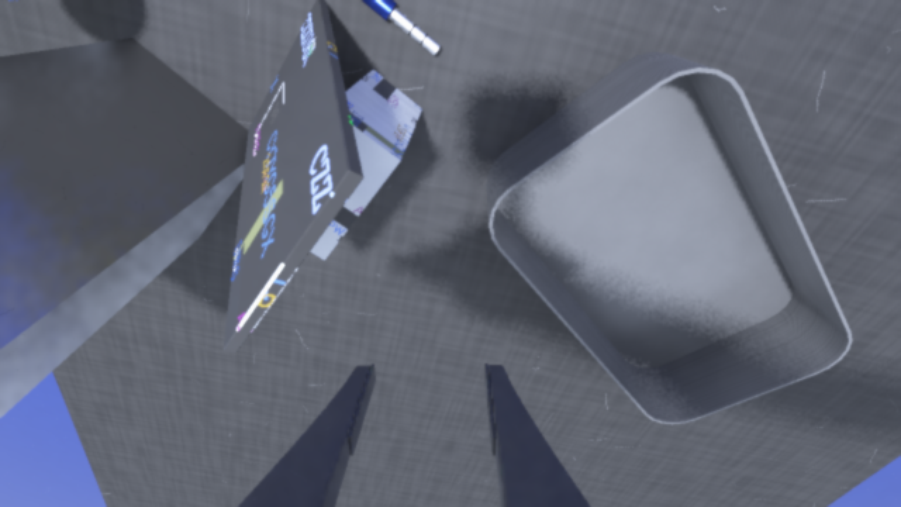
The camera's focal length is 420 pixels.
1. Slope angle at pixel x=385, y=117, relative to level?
90°
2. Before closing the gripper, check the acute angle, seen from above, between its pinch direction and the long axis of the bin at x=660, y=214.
52°
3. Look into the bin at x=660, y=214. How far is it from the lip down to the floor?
5.2cm
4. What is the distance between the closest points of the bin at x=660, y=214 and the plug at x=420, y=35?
6.8cm
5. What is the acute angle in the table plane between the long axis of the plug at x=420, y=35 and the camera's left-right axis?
37°
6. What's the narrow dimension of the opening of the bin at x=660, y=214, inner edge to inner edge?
12.8cm
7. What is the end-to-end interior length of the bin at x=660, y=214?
22.6cm
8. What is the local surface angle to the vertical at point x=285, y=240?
23°
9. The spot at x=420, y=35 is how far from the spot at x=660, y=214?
18.5cm
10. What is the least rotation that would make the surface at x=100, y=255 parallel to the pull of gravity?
0°
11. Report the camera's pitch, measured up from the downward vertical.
32°
